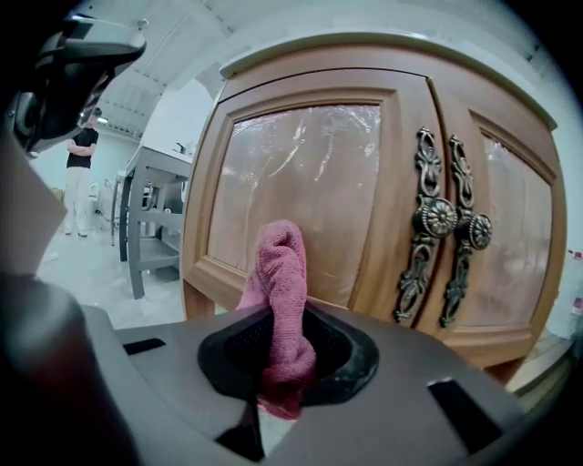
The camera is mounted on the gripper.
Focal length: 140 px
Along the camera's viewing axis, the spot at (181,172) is 0.580 metres out.
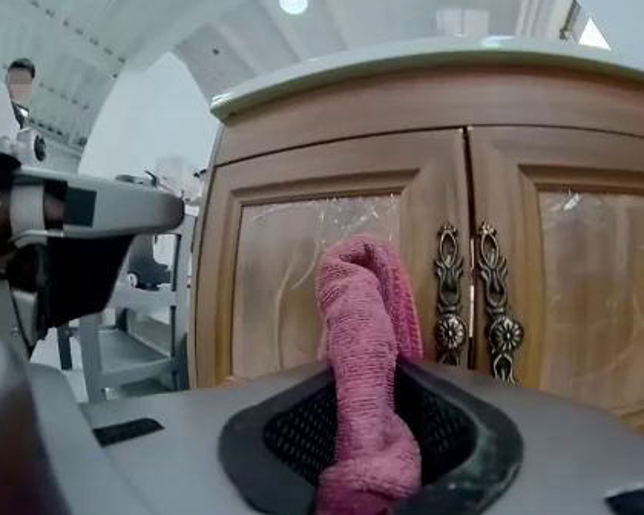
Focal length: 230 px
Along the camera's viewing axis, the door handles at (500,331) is 0.117 metres out.
